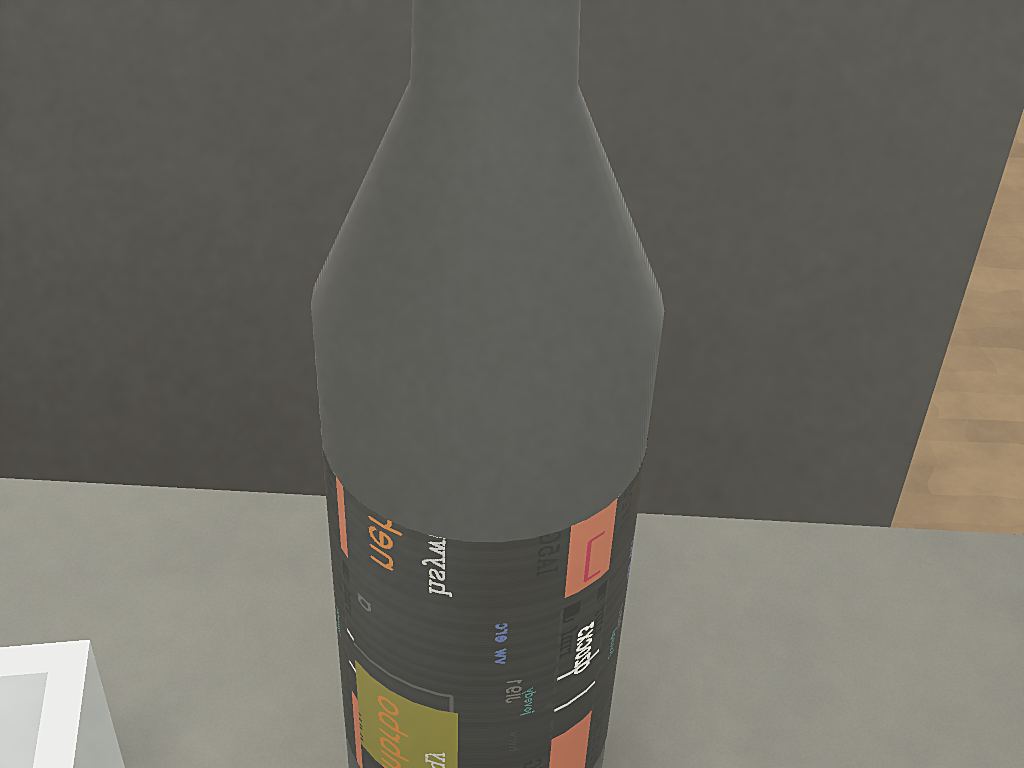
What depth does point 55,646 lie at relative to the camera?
1.133 ft

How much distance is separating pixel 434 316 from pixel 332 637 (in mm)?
223

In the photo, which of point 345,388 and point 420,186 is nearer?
point 420,186

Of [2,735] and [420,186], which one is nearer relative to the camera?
[420,186]

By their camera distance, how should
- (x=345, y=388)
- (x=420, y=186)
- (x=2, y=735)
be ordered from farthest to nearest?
(x=2, y=735), (x=345, y=388), (x=420, y=186)

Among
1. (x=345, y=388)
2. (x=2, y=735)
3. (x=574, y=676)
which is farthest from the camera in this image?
(x=2, y=735)

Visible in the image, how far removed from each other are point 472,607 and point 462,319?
75mm

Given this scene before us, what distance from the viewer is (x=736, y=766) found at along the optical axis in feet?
1.350

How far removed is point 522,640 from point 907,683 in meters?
0.194

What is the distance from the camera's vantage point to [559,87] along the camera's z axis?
0.785ft

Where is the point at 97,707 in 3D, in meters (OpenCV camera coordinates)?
(-0.111, 0.087, 0.352)

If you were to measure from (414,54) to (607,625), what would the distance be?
0.490 ft

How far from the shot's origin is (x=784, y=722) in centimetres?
42.5

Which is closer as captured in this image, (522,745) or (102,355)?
(522,745)

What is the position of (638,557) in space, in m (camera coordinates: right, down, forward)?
(0.046, 0.063, 0.477)

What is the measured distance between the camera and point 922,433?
1.472 metres

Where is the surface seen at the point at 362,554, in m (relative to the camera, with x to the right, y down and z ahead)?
(-0.034, 0.039, 0.296)

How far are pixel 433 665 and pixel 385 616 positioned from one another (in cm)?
1.7

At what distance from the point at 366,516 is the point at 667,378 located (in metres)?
0.540

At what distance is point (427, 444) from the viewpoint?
0.858 ft

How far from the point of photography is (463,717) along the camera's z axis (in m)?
0.318

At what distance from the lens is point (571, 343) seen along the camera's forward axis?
0.834 ft

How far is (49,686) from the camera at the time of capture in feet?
1.101
